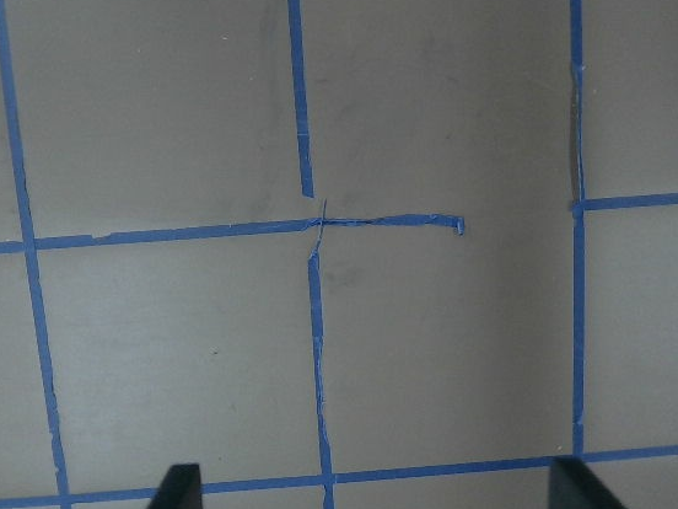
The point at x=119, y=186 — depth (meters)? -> Roughly 0.49 m.
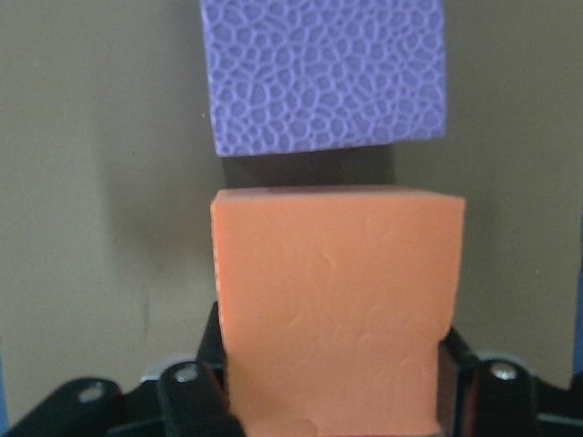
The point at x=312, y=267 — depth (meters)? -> Roughly 0.13 m.
